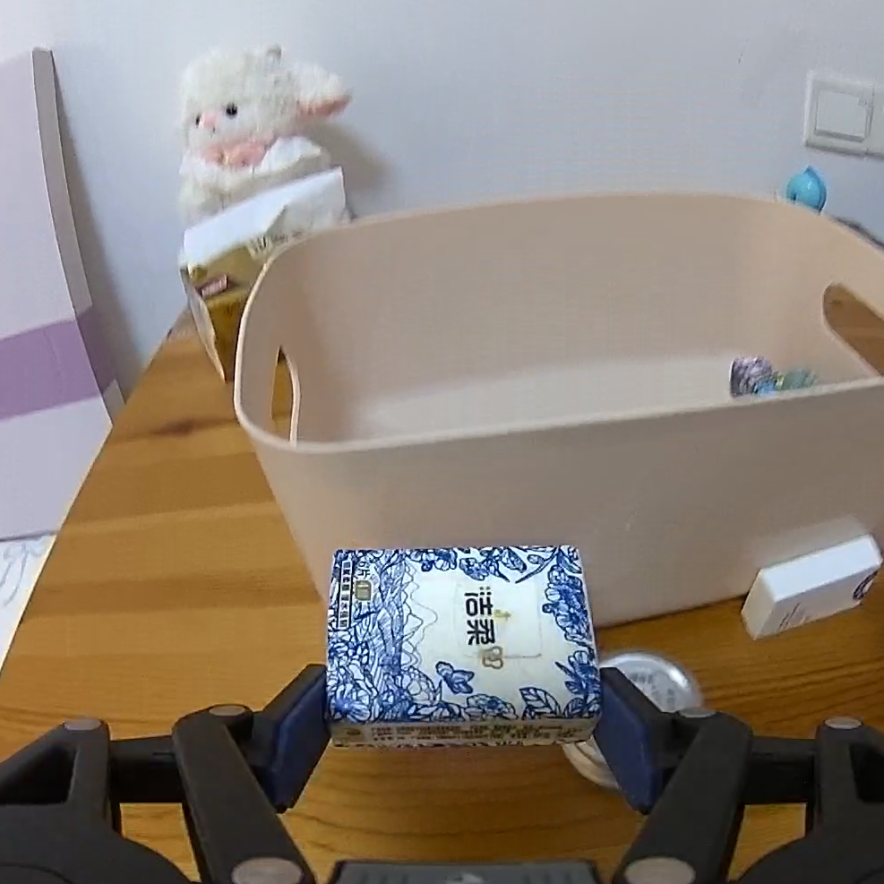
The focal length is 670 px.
[request] Looking at the picture, what's the actual width of the tissue pack seen at <462, 645>? Give it in millimetres. A rough figure will do. Number only.
[reply] 59
[request] Who's farther from the camera here, the tissue pack seen at <462, 645> or the bin seen at <608, 510>?
[reply] bin
